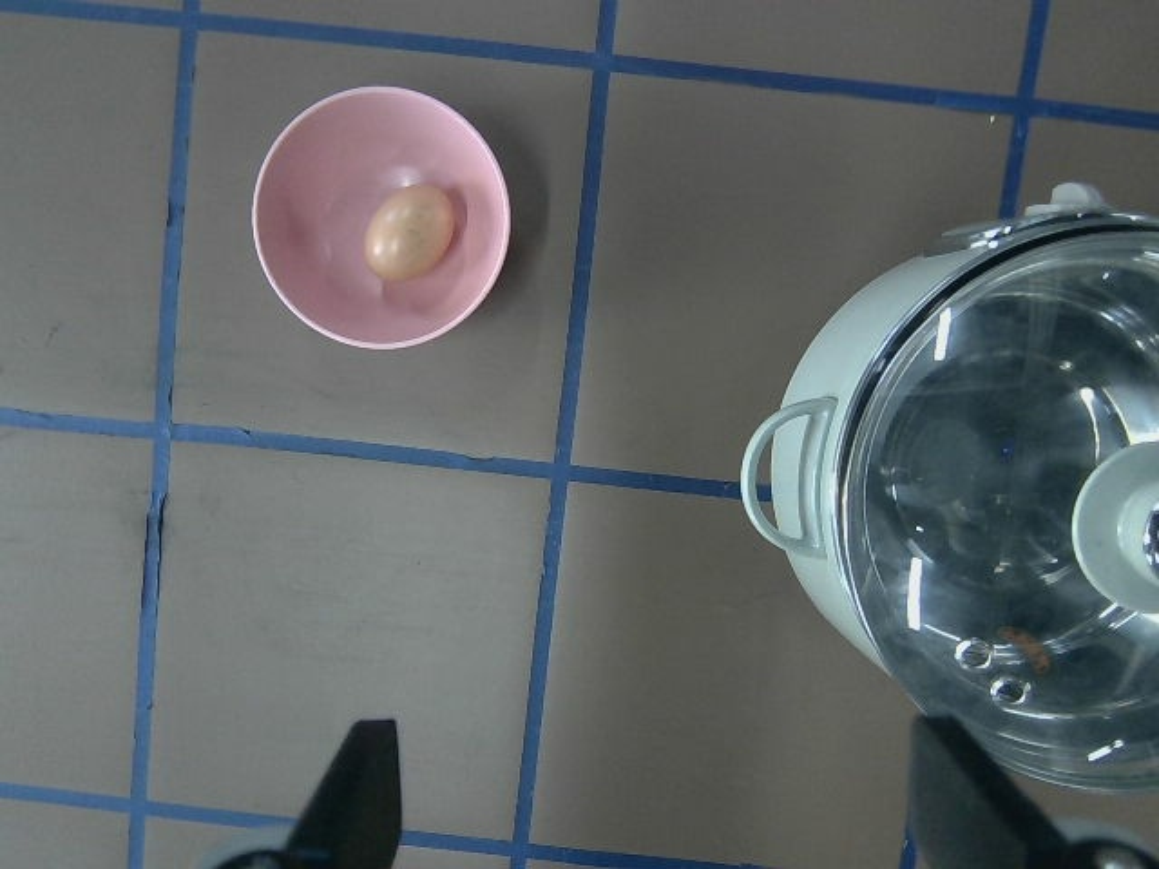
### Determine whether the egg is wider than 2 centimetres. Write 1 for yes and 0 for no.
1

### Find the depth of the egg. Reply in plain English.
Along the camera's viewing axis, the egg is 45.8 centimetres out.

### How far does the camera sit from the lid? Reply in plain English.
From the viewpoint of this photo, the lid is 44.5 centimetres away.

